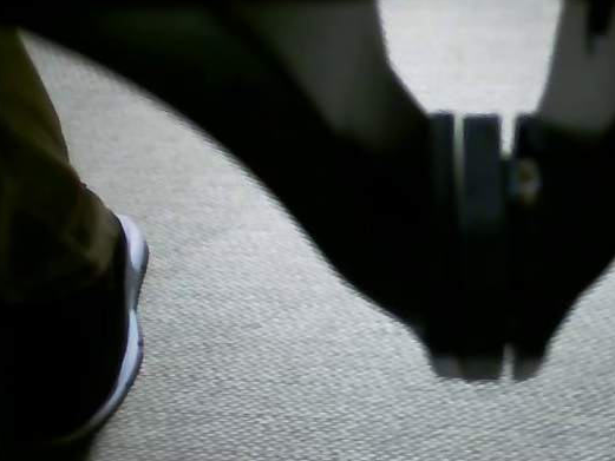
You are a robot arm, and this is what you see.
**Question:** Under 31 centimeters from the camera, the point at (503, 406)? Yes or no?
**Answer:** no

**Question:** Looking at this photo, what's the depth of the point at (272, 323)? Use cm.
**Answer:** 74.7

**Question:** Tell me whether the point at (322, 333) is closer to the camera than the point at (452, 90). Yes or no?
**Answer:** yes

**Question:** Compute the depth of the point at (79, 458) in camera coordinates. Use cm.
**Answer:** 69.1

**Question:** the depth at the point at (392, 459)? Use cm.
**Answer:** 60.1

